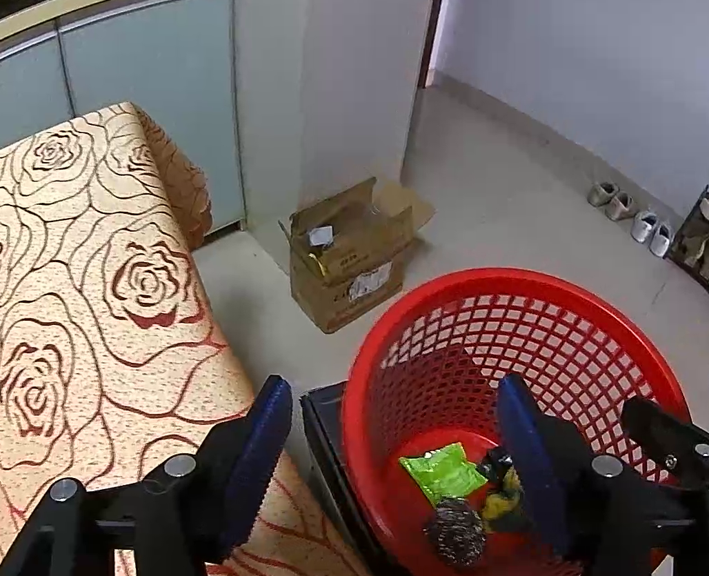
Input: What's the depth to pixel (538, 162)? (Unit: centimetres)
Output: 167.6 cm.
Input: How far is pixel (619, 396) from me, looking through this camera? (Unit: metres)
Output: 0.243 m.
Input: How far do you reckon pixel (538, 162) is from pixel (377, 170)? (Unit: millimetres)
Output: 1036 mm.
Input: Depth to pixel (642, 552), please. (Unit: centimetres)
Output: 4.8 cm.
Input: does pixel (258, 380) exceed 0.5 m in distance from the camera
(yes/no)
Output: Yes.
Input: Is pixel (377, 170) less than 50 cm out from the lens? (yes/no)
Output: No.
